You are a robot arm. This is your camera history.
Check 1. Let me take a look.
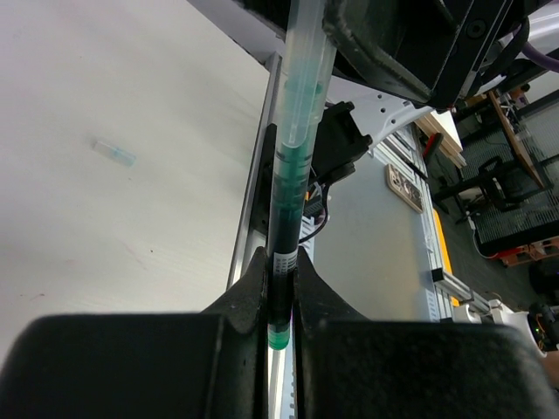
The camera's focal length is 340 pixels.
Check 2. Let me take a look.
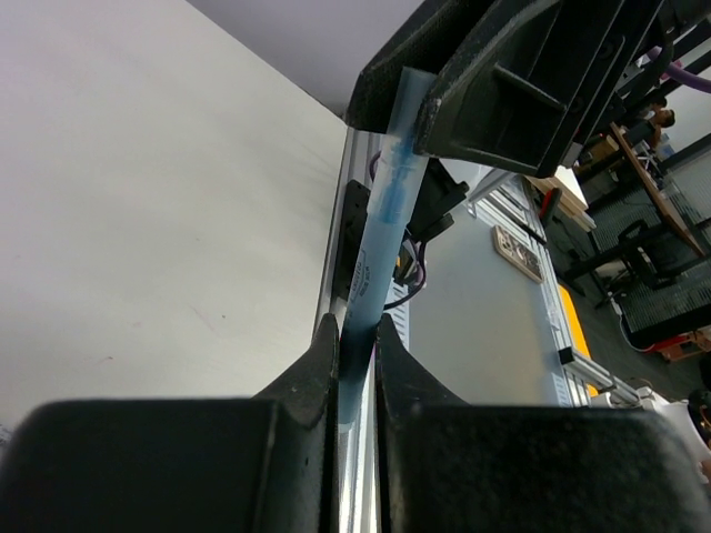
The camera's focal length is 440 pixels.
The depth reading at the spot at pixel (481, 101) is 115 mm.
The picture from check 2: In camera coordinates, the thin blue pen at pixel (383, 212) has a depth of 109 mm.
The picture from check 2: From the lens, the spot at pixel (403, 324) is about 538 mm away.
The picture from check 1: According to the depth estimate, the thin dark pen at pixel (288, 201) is 97 mm from the camera.
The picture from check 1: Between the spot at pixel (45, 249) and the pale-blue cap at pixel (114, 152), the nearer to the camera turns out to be the spot at pixel (45, 249).
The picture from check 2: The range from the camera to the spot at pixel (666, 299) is 3875 mm.
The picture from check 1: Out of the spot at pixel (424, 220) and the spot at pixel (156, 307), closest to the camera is the spot at pixel (156, 307).
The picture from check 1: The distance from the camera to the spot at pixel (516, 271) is 4785 mm.
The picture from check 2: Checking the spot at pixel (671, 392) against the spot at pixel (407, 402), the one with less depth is the spot at pixel (407, 402).
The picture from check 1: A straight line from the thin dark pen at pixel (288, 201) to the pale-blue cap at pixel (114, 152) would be 316 mm long.
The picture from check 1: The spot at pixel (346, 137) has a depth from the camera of 408 mm.
